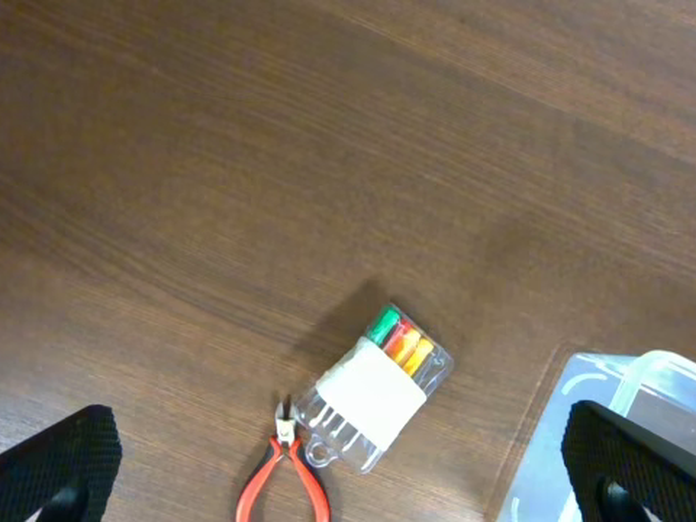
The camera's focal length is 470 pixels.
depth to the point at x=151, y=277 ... 368 millimeters
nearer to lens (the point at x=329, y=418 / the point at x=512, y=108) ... The point at x=329, y=418
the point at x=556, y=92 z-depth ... 409 millimeters
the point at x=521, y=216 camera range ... 395 millimeters
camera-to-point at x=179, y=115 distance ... 383 millimeters
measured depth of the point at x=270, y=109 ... 389 millimeters
